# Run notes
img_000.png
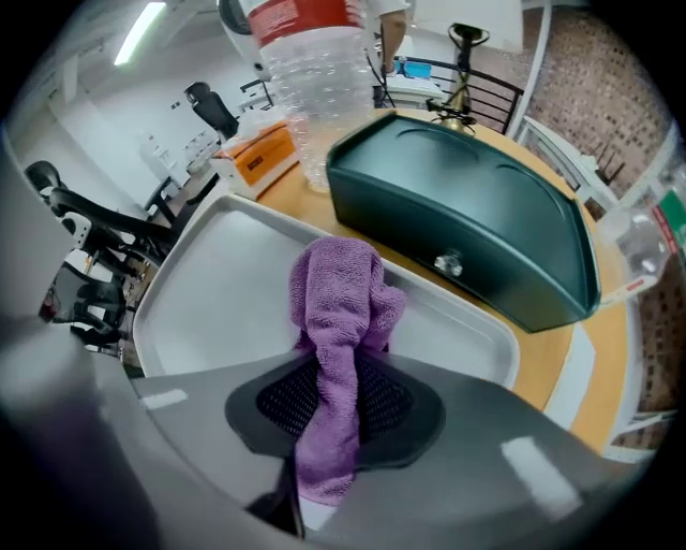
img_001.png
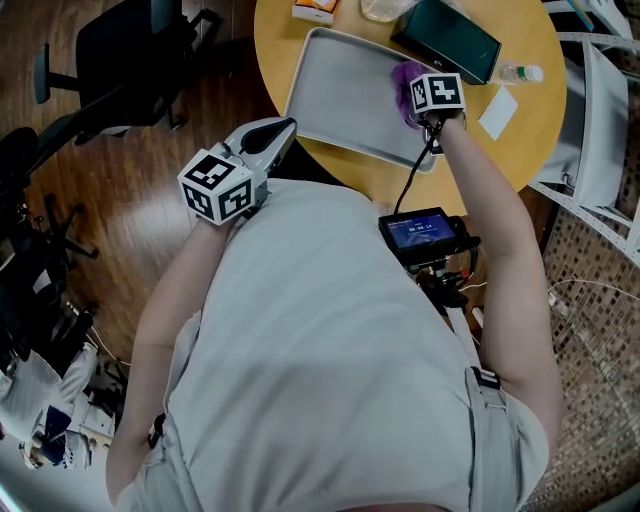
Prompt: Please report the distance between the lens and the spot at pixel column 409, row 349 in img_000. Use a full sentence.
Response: The spot at pixel column 409, row 349 in img_000 lies at roughly 11.3 centimetres from the camera.

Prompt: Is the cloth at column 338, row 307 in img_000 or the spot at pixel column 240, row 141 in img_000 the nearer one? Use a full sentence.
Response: Comparing how far the cloth at column 338, row 307 in img_000 and the spot at pixel column 240, row 141 in img_000 are from the camera, the nearer is the cloth at column 338, row 307 in img_000.

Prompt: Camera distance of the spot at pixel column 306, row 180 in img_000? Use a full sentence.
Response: Along the camera's viewing axis, the spot at pixel column 306, row 180 in img_000 is 22.8 centimetres out.

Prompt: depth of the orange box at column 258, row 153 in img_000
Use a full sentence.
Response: Along the camera's viewing axis, the orange box at column 258, row 153 in img_000 is 18.8 centimetres out.

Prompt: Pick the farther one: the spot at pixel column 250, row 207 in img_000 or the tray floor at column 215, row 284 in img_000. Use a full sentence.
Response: Of the spot at pixel column 250, row 207 in img_000 and the tray floor at column 215, row 284 in img_000, the camera is farther from the spot at pixel column 250, row 207 in img_000.

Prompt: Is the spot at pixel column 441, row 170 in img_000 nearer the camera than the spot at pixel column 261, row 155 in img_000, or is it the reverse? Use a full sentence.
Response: Checking the spot at pixel column 441, row 170 in img_000 against the spot at pixel column 261, row 155 in img_000, the one with less depth is the spot at pixel column 441, row 170 in img_000.

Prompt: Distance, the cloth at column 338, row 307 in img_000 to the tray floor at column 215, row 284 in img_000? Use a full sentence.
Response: From the cloth at column 338, row 307 in img_000 to the tray floor at column 215, row 284 in img_000 it is 15.5 centimetres.

